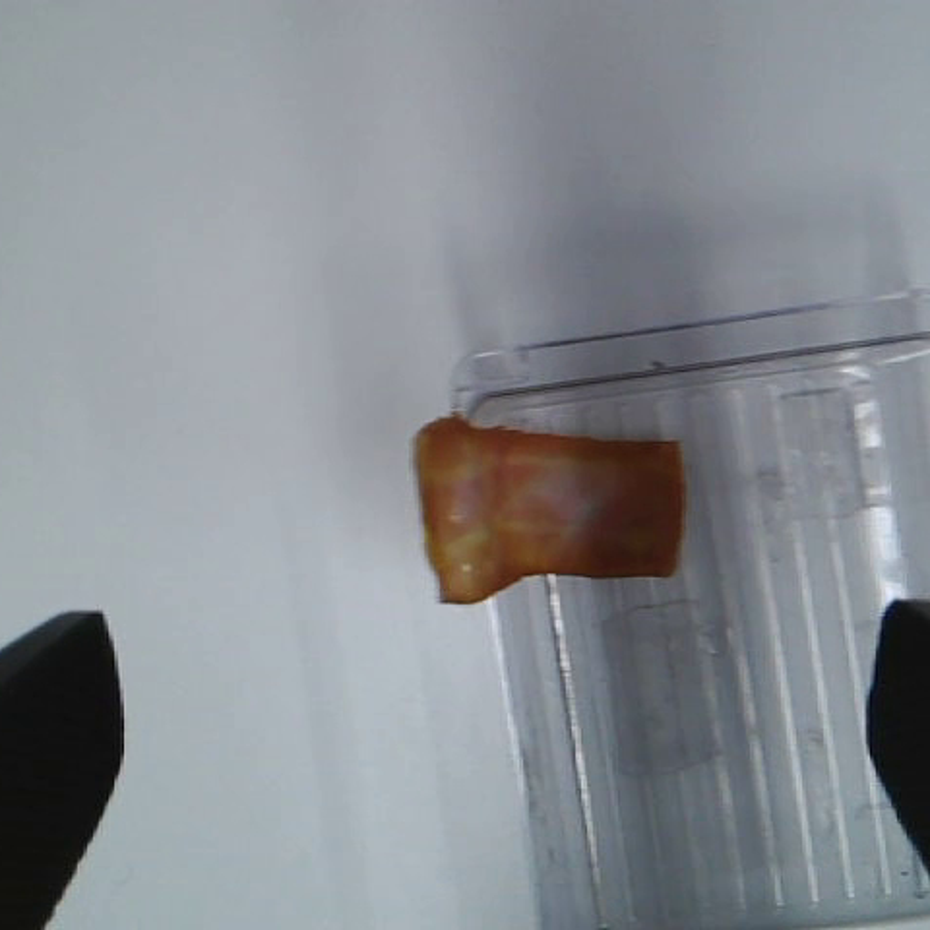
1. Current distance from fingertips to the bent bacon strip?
6 inches
